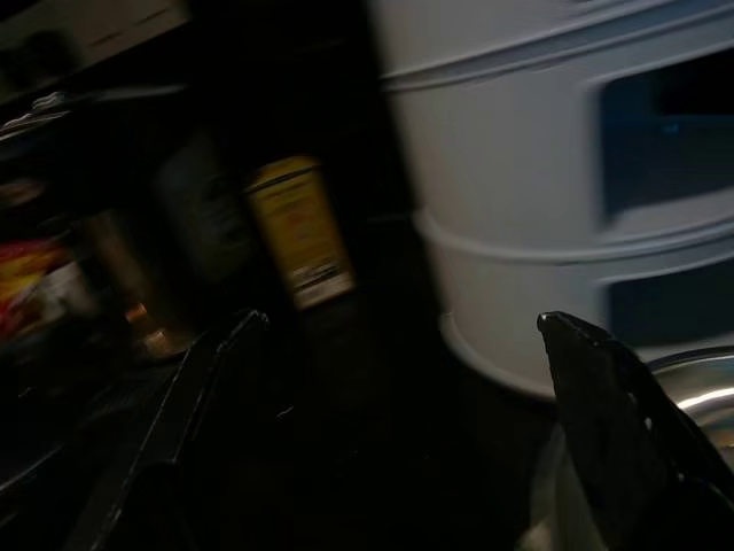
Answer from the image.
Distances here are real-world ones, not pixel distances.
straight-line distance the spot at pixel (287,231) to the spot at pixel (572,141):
29 centimetres.
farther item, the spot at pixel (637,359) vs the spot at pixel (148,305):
The spot at pixel (148,305).
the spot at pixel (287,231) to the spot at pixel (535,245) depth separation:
21 centimetres.
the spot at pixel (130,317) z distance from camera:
36 centimetres.
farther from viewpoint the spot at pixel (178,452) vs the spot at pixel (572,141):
The spot at pixel (572,141).
